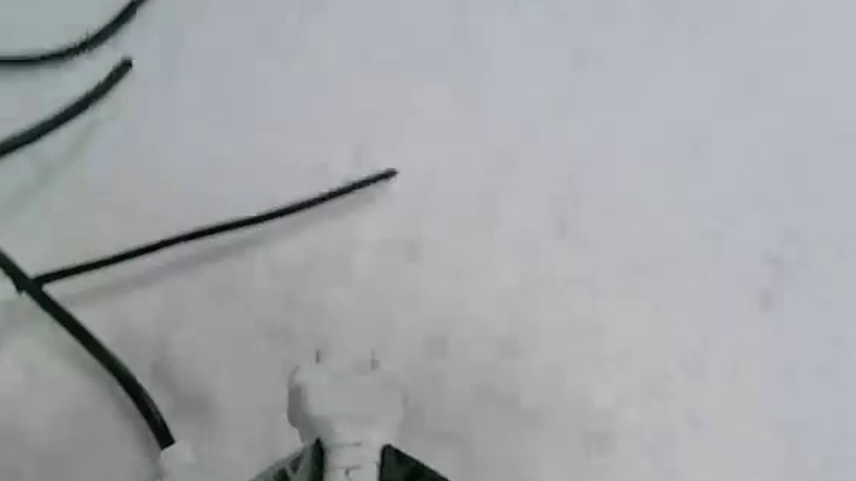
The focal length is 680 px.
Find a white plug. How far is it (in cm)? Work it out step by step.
Pixel: (344, 406)
Edge pixels: (303, 439), (395, 439)
Size in the image = 395 − 303 = 92 px
Real size ≈ 1.8 cm
Depth = focal length × real size / size in the image = 680 × 1.8 / 92 = 13.3 cm
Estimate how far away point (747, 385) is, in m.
0.247
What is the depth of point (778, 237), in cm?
25.4
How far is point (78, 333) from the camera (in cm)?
21.8
